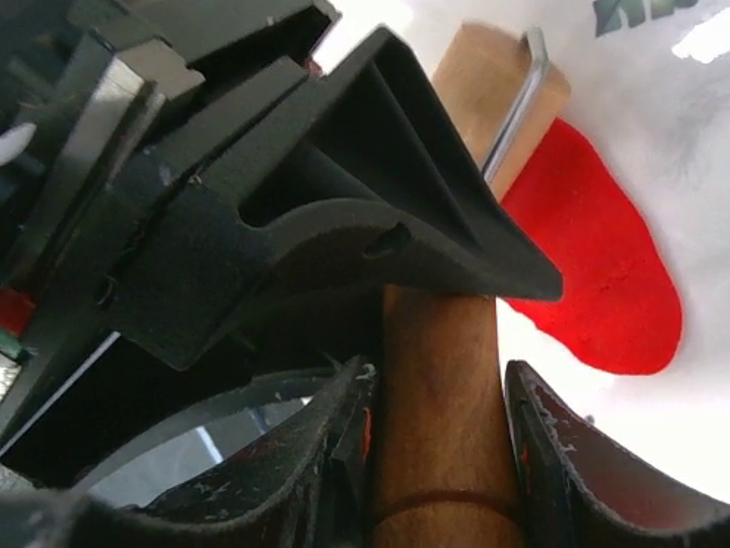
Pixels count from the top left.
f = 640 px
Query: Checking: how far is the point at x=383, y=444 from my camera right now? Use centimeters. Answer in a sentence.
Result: It's roughly 12 cm from the lens.
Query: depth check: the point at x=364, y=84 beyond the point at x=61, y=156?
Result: yep
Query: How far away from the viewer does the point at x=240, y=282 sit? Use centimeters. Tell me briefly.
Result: 8 cm, roughly.
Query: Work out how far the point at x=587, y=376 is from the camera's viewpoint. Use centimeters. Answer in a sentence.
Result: I'd estimate 25 cm.
